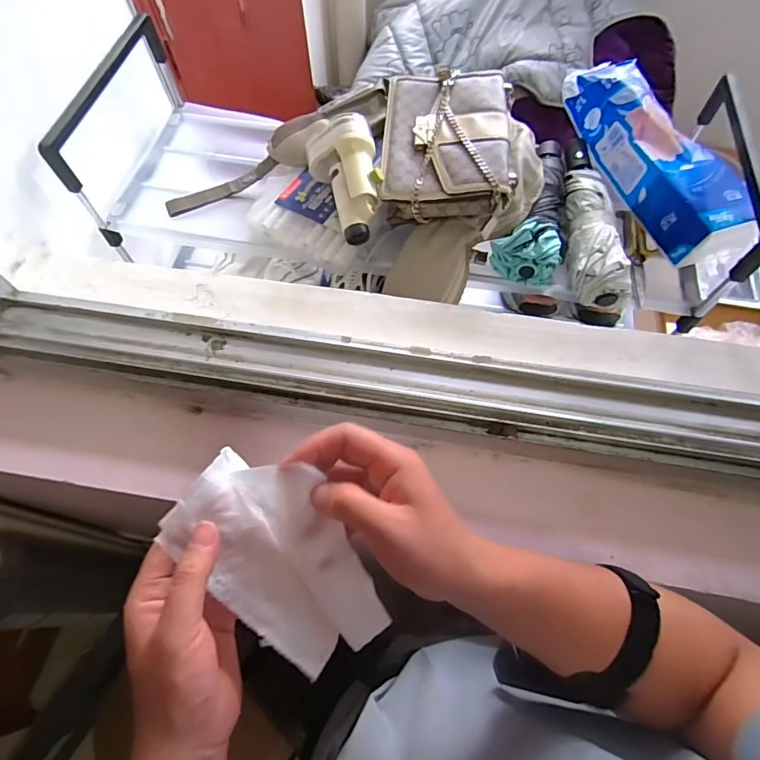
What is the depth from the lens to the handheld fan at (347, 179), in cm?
59.3
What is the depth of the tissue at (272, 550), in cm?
29.0
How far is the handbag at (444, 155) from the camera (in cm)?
59.3
